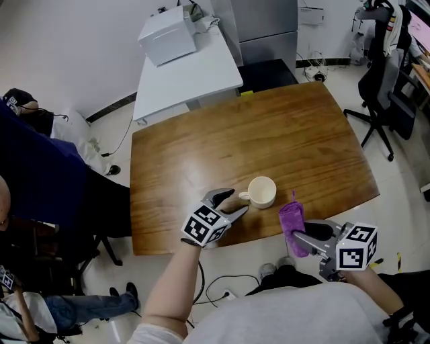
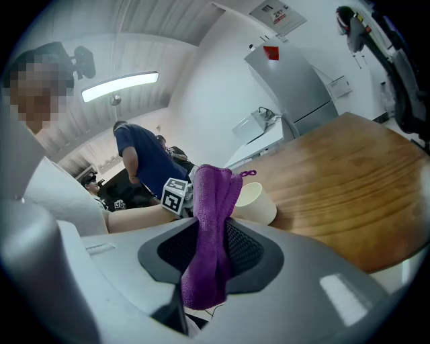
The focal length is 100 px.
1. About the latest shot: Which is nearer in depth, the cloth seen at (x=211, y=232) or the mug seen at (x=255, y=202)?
cloth
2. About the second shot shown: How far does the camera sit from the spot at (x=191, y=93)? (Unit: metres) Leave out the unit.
2.03
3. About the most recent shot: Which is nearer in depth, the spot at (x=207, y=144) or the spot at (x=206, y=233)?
spot at (x=206, y=233)
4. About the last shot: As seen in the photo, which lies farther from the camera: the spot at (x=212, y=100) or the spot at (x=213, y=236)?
spot at (x=212, y=100)
